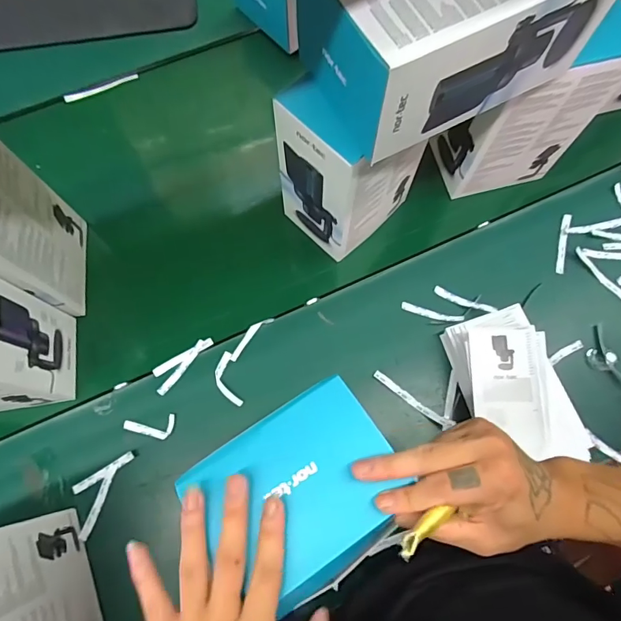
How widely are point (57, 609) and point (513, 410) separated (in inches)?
20.59

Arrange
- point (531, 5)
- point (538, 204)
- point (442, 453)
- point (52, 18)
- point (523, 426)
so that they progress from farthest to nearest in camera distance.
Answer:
point (52, 18) → point (538, 204) → point (523, 426) → point (531, 5) → point (442, 453)

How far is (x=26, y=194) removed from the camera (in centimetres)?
50.5

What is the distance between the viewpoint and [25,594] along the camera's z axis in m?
0.40

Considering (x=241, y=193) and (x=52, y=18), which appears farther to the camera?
(x=241, y=193)

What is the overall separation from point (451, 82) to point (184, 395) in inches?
18.23

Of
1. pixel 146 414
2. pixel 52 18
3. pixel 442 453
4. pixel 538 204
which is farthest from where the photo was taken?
pixel 52 18

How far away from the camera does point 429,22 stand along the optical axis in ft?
1.04

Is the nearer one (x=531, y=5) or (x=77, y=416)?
(x=531, y=5)

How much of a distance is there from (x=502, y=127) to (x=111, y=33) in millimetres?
698

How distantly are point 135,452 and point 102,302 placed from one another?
249 millimetres

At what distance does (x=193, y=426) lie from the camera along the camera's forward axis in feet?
1.85

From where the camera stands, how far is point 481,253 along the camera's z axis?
642 millimetres

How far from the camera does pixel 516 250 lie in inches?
25.28

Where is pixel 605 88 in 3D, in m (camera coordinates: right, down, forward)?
(0.330, -0.249, 0.488)

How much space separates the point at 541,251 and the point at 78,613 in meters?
0.73

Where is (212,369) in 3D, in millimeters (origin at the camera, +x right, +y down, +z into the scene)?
(-131, 78, 580)

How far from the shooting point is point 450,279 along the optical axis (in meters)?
0.62

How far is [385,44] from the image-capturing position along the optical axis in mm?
311

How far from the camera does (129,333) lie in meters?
0.78

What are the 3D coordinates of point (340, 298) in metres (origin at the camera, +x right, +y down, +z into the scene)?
(0.042, -0.017, 0.610)

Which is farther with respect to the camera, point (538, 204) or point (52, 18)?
point (52, 18)

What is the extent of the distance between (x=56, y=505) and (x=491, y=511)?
0.51 m
